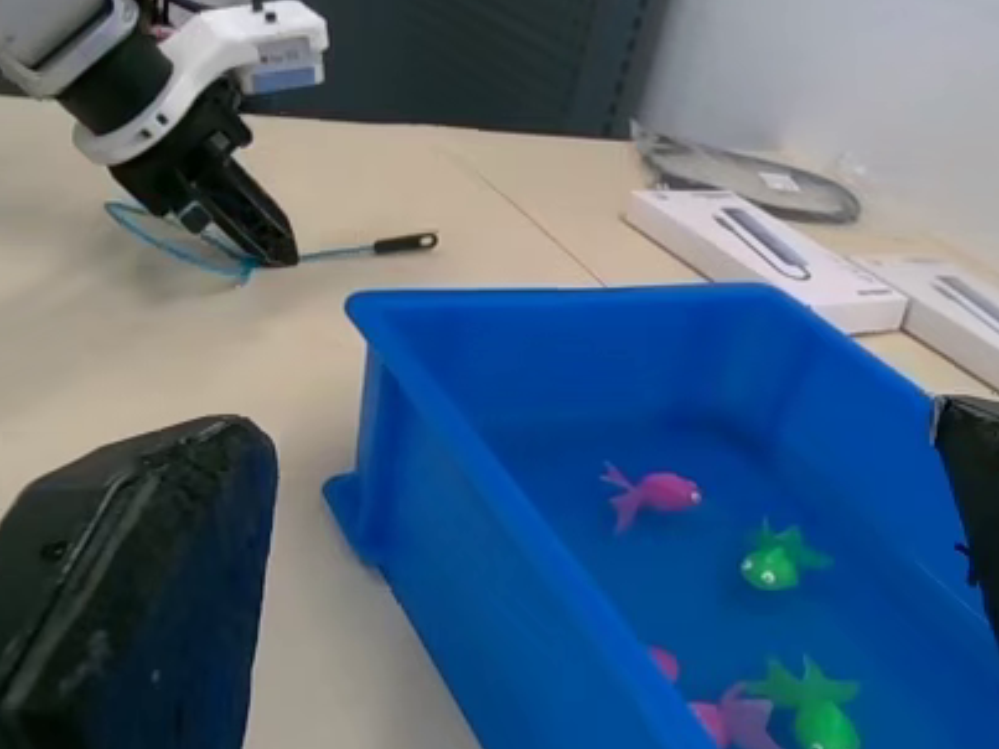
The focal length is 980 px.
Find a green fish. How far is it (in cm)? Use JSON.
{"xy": [824, 732], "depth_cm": 27.9}
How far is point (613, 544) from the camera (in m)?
0.348
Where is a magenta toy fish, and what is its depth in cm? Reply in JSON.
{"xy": [665, 492], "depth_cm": 37.4}
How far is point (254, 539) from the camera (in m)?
0.092
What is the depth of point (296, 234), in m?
0.537
